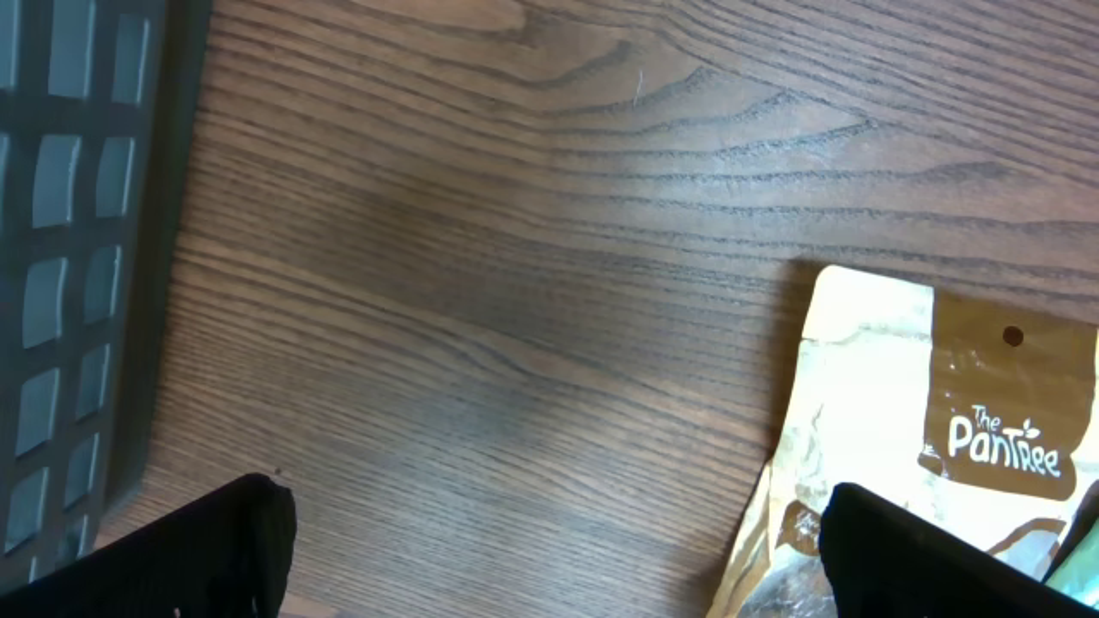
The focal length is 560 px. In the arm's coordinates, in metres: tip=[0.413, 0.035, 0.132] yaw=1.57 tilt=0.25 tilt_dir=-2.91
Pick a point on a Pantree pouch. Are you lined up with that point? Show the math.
Pantree pouch: at (940, 411)
Where the gripper would land: (570, 320)
Error right in the picture: about 0.131 m
Error up in the picture: about -0.021 m
Picture right, in the arm's axes = (cos(yaw), sin(yaw)) = (cos(1.57), sin(1.57)) = (0.001, 1.000)
Picture up, in the arm's axes = (-sin(yaw), cos(yaw)) = (-1.000, 0.001)
Move = error right * picture right + error up * picture up = 0.131 * (0.001, 1.000) + (-0.021) * (-1.000, 0.001) = (0.021, 0.131) m
Target = tip + move = (0.413, 0.035) + (0.021, 0.131) = (0.434, 0.166) m
Distance to move = sqrt(0.021^2 + 0.131^2) = 0.133 m
Lined up (within 0.02 m)? 0.133 >= 0.02, so no
